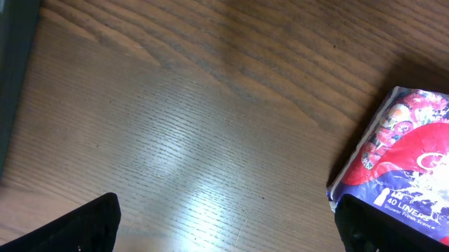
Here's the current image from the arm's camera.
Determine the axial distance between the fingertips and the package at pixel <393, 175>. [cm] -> Looks like 6.9 cm.
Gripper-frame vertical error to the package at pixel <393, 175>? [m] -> The gripper should go 0.038 m down.
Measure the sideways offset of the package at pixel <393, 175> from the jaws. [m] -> Something like 0.130 m right.
